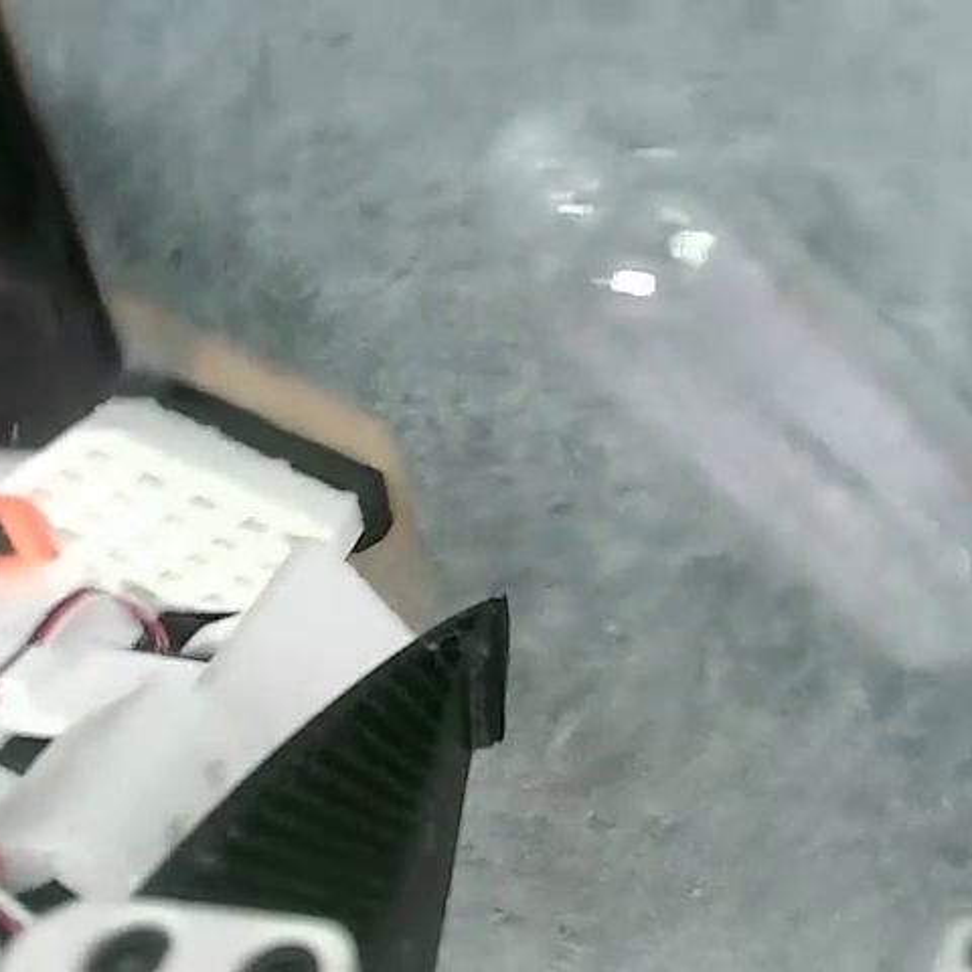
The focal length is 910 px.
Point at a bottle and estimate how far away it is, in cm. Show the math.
Pixel: (766, 375)
Opposite edges: (686, 463), (848, 290)
Apparent size = sqrt((848 - 686)^2 + (463 - 290)^2) = 237 px
Real size: about 4.6 cm
Distance from the camera = focal length * real size / apparent size = 910 * 4.6 / 237 = 17.7 cm
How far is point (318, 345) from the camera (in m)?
0.185
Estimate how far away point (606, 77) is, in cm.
15.6
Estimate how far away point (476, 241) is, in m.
0.171
